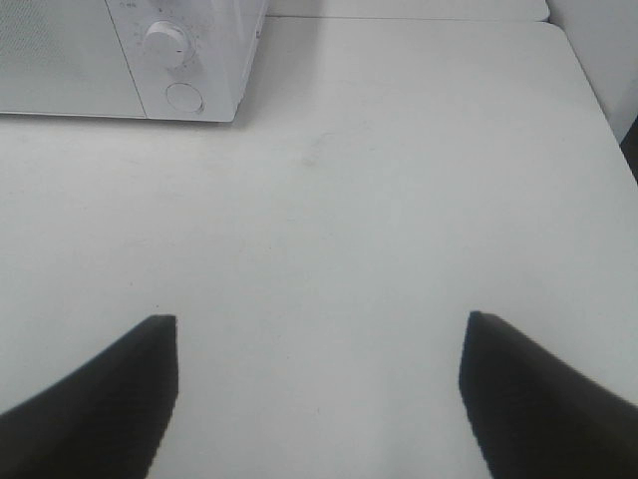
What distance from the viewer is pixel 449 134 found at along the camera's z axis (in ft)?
1.711

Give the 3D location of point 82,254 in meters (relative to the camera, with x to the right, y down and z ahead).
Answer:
(-0.204, 0.030, 0.432)

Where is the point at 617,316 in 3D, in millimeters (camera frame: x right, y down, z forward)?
(226, 74, 381)

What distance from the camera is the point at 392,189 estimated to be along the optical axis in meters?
0.473

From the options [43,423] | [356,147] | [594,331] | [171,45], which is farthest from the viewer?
[356,147]

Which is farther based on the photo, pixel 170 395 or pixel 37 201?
pixel 37 201

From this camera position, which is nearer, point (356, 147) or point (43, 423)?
point (43, 423)

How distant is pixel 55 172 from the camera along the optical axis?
0.498 m

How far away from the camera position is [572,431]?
0.246 feet

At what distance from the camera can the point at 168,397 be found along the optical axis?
113mm

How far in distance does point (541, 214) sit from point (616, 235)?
0.061 metres

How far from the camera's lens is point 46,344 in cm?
38.1

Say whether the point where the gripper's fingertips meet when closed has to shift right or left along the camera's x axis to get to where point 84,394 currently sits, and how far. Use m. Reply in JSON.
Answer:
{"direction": "left", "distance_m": 0.038}

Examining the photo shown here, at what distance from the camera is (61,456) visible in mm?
68

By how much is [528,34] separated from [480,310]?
0.423 metres

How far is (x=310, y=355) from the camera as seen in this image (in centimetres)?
36.6

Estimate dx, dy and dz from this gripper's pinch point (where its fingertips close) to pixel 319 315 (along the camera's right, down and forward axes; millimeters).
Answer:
(0, 44, 266)

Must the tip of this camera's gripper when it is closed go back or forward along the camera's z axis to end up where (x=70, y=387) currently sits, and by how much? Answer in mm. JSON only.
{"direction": "back", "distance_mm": 36}

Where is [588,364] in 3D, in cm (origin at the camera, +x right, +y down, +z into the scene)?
(19.2, 10.3, 35.7)

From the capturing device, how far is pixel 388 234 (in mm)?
437

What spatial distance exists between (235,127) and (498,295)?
315 mm

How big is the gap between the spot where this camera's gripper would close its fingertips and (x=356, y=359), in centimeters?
25.3

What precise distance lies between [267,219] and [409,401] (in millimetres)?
199

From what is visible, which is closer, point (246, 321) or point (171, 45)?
point (246, 321)

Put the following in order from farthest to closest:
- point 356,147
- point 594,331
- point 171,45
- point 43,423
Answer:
1. point 356,147
2. point 171,45
3. point 594,331
4. point 43,423

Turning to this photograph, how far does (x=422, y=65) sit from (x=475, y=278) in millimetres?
306

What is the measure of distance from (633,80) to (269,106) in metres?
0.376
